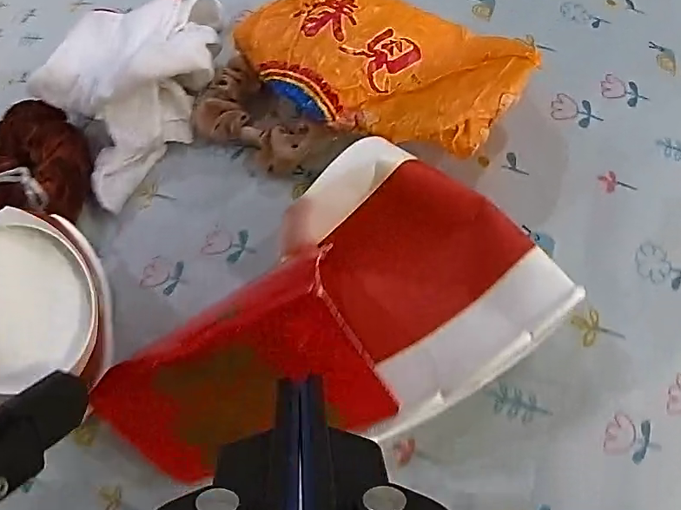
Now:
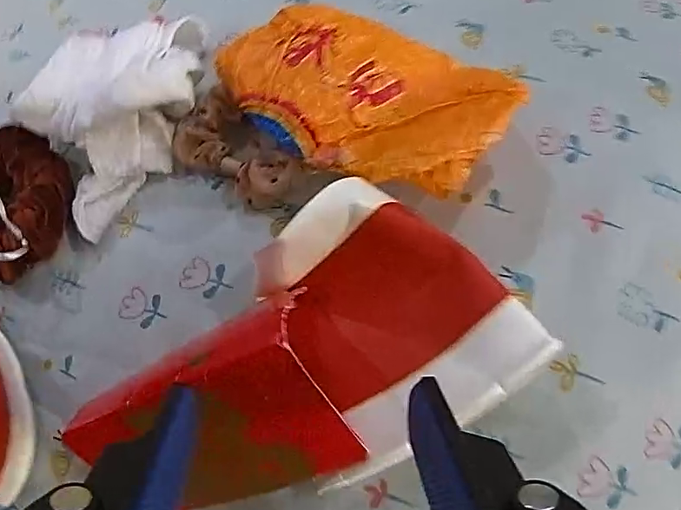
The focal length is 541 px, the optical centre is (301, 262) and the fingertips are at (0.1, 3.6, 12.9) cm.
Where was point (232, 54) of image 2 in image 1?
[249, 27]
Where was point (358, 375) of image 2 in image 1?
[388, 329]
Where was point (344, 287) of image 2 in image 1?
[370, 242]
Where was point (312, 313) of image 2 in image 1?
[339, 269]
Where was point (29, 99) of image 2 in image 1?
[46, 73]
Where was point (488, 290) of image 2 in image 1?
[514, 242]
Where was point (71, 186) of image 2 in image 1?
[90, 159]
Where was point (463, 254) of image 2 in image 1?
[488, 207]
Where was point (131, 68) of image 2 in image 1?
[150, 41]
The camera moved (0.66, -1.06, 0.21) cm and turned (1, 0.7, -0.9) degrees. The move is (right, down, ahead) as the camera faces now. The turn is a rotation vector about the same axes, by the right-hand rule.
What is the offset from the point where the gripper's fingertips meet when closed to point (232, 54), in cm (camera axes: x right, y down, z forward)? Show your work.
In image 1: (249, 27)
Lens distortion: too large to triangulate
Estimated depth ≈ 22.8 cm
Right of the camera ≈ -3.1 cm
Down from the camera ≈ -9.4 cm
From the fingertips = (right, down, depth) - fingertips = (-3.1, -9.4, 22.8) - (0.1, 3.6, 12.9) = (-3.2, -13.0, 9.9) cm
Is that point where the fingertips would close? no
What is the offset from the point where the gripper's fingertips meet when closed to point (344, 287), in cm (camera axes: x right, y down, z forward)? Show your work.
In image 1: (370, 242)
Lens distortion: small
With the camera's turn undone = (370, 242) rotated by (-1, -0.7, 0.9) degrees = (363, 253)
Shift in y = 253 - 287 = -34 px
Pixels from centre = 253 - 262 = -9 px
Depth = (focal length * move down - pixels from centre * move ahead) / shift = (541 * (-1.06) - (-9) * 0.21) / (-34) = (-573.46 - (-1.89)) / (-34) = -571.57 / (-34) = 16.8 cm
Right of the camera = (x - centre x) * depth / focal length = (344 - 301) * 16.8 / 541 = 1.3 cm
Down from the camera = (y - centre y) * depth / focal length = (287 - 262) * 16.8 / 541 = 0.8 cm
From the fingertips = (right, down, depth) - fingertips = (1.3, 0.8, 16.8) - (0.1, 3.6, 12.9) = (1.2, -2.8, 3.9) cm
Is that point where the fingertips would close? no
